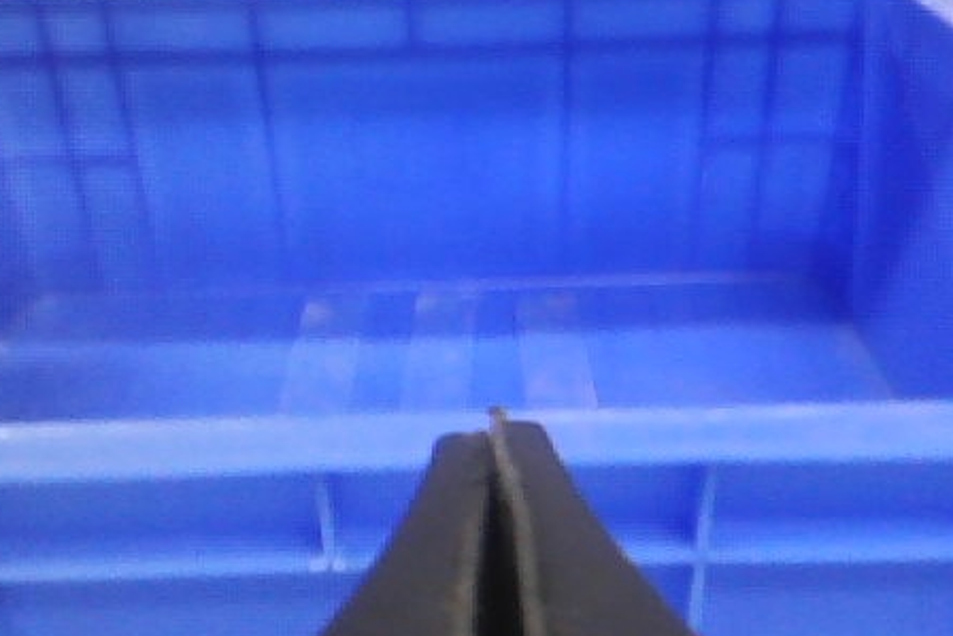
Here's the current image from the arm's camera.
Is the fingertip distance to the blue box seen at (169, 260) shorter than 60 cm? Format: JSON
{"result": true}
